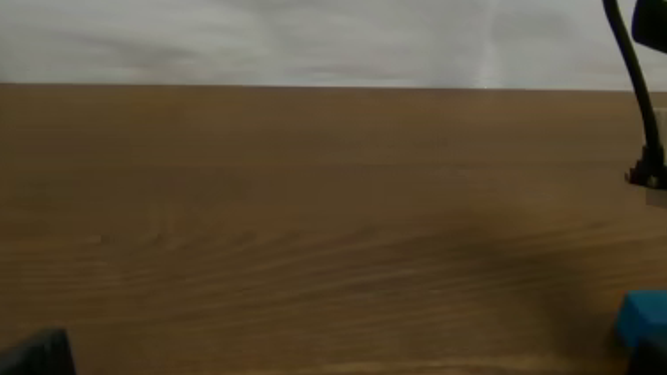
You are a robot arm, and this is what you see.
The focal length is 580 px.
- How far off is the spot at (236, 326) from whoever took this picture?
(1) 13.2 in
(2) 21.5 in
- 1
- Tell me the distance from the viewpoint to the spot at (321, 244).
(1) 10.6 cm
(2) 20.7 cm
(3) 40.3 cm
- 3
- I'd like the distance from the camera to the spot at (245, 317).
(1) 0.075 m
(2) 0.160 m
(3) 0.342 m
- 3
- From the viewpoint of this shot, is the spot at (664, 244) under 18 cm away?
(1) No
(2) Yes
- 1
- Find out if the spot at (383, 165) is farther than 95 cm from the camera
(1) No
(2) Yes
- 1
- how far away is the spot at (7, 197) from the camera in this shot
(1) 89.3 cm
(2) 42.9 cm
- 2
